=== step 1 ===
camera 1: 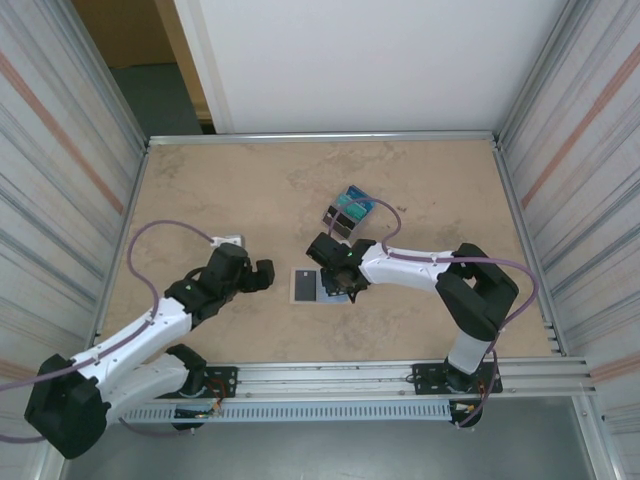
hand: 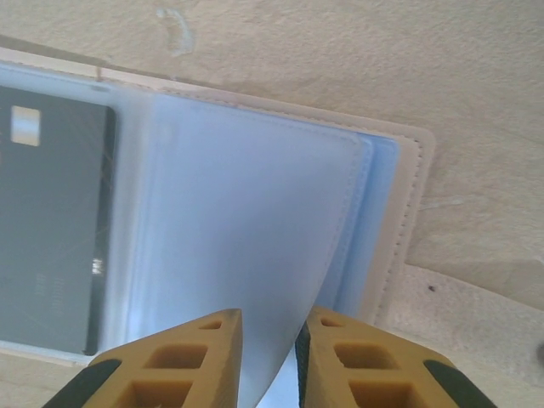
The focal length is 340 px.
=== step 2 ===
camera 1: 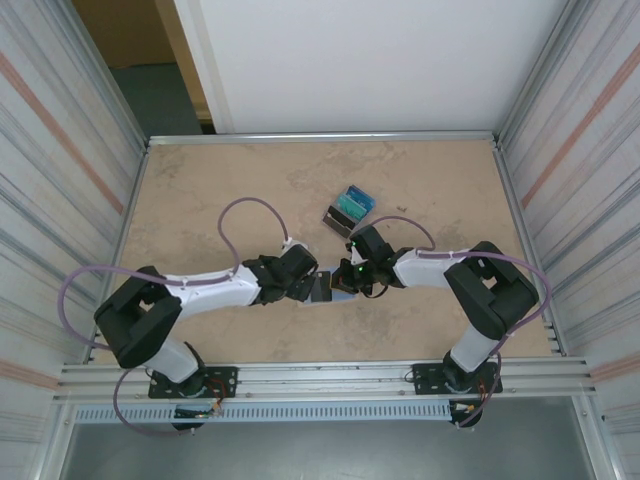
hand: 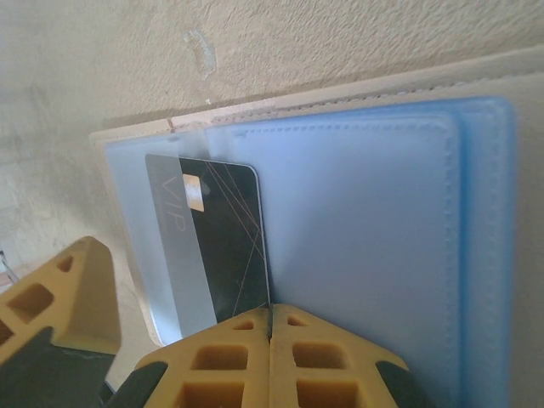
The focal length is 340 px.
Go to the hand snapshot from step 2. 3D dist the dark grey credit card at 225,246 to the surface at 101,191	103 mm
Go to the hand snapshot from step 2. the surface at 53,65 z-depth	162 mm
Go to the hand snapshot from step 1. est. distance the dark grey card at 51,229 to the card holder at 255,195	69 mm
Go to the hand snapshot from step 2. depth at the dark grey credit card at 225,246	101 mm
